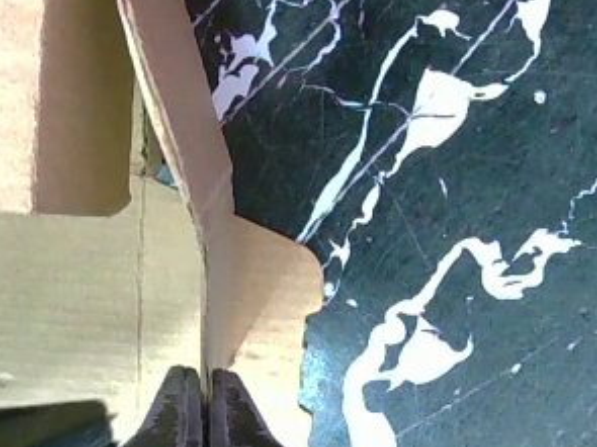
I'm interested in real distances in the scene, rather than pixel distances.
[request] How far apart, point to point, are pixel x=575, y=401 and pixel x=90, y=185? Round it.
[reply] 14 cm.
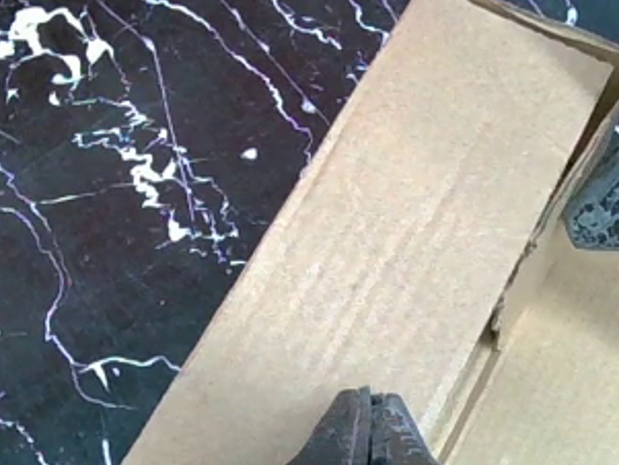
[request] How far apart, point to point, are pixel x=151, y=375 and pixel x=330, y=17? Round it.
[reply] 14 cm.
